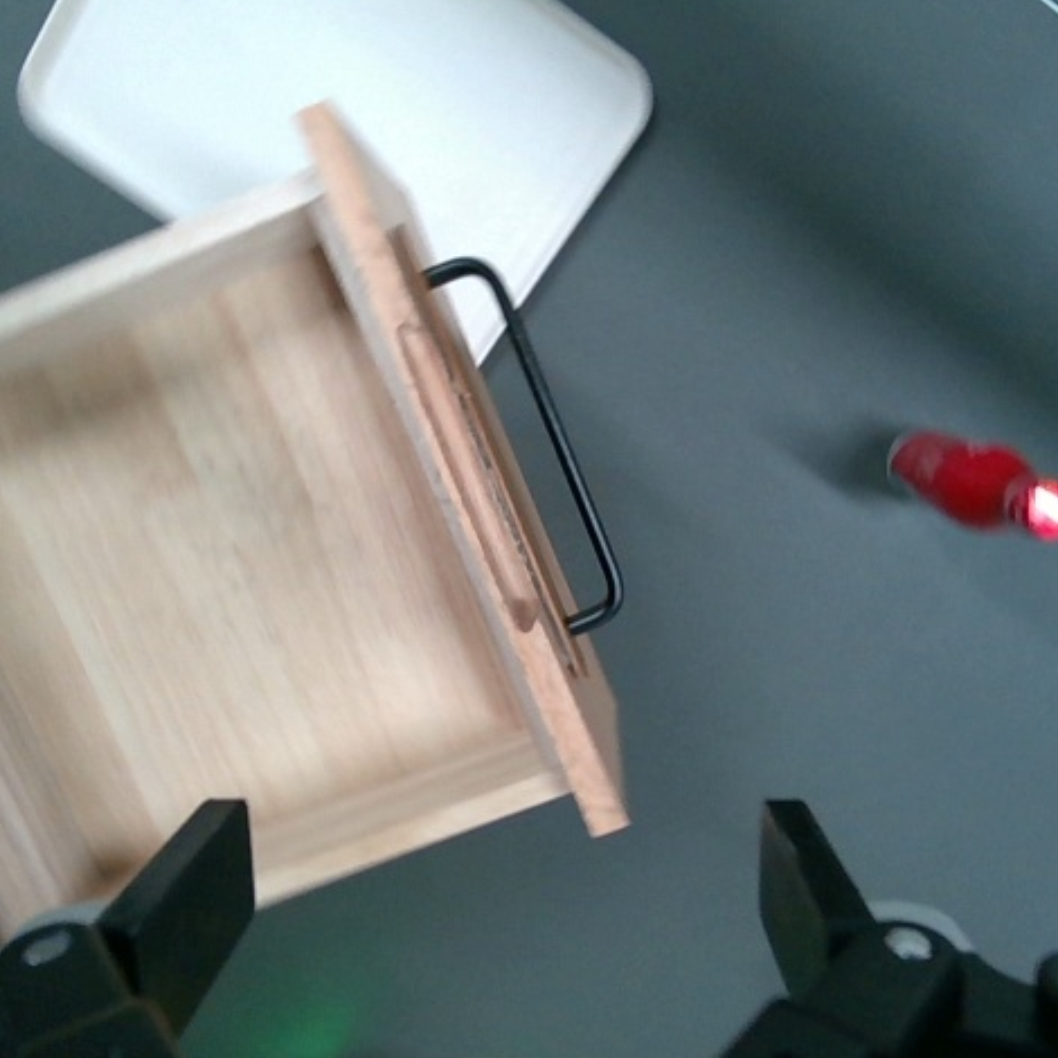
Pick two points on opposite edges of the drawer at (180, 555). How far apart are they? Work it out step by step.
Actual size ≈ 29.3 cm
Edge pixels: (63, 274), (317, 885)
Size in the image = √((317 − 63)² + (885 − 274)²) = 662 px
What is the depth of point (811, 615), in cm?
64.1
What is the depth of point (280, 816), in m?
0.46
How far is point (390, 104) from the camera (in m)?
0.60
